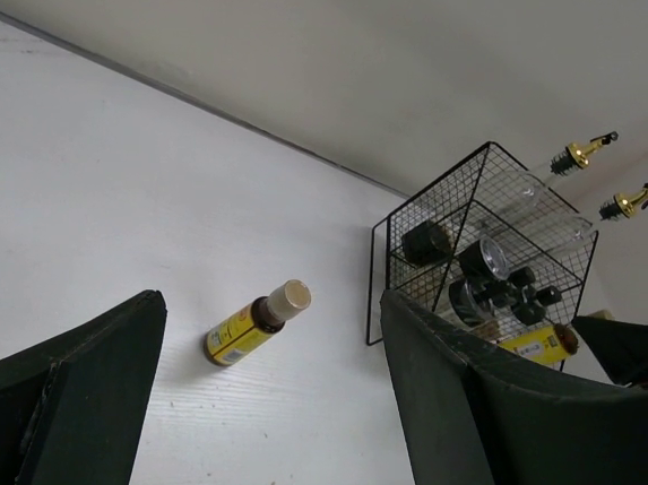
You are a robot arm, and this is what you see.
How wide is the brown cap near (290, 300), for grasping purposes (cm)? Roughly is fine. 4 cm
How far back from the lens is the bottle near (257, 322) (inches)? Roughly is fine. 16 in
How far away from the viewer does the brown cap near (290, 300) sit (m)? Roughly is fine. 0.37 m
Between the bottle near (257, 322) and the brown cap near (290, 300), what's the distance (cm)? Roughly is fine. 5 cm
